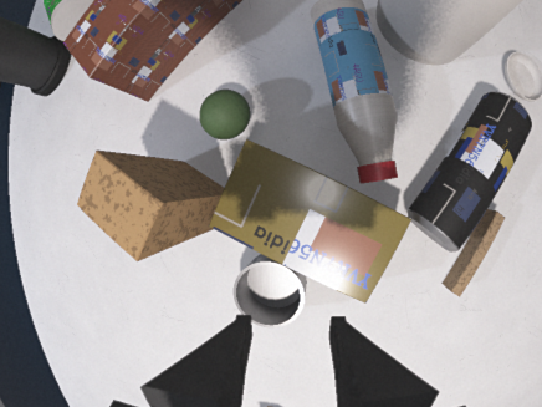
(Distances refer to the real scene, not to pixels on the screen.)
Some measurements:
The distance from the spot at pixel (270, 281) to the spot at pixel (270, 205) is 8 cm.
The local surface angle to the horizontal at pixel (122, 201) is 0 degrees.
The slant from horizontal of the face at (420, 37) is 88 degrees.
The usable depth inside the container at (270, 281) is 3 cm.
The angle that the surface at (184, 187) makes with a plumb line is 0 degrees.
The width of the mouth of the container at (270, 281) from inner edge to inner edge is 5 cm.
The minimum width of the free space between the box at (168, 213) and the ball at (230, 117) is 3 cm.
